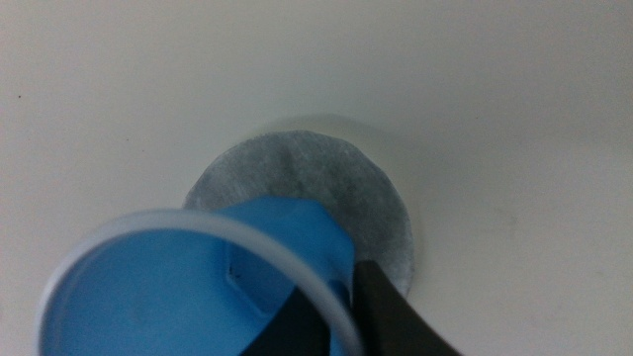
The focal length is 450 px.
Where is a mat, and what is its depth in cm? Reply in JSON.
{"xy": [296, 178], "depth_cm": 17.0}
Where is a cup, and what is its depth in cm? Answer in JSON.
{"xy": [188, 287], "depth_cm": 16.2}
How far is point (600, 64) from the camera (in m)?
0.162
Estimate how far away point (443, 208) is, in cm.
16.5
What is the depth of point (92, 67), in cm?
18.3
